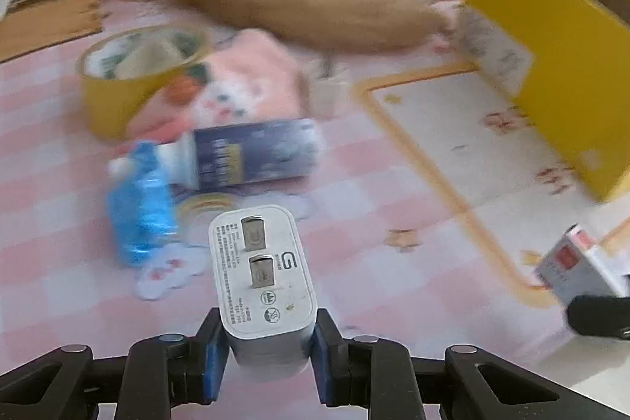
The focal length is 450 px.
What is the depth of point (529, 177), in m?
0.279
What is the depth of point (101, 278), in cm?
21.2
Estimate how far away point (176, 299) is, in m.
0.208
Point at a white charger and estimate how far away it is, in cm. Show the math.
Location: (262, 277)
Opposite edges: (252, 208), (278, 369)
Apparent span = sqrt((278 - 252)^2 + (369 - 208)^2) = 163 px
Real span ≈ 4.8 cm
Distance = focal length * real span / apparent span = 450 * 4.8 / 163 = 13.3 cm
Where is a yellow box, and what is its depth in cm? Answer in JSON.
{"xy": [613, 73], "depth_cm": 23.1}
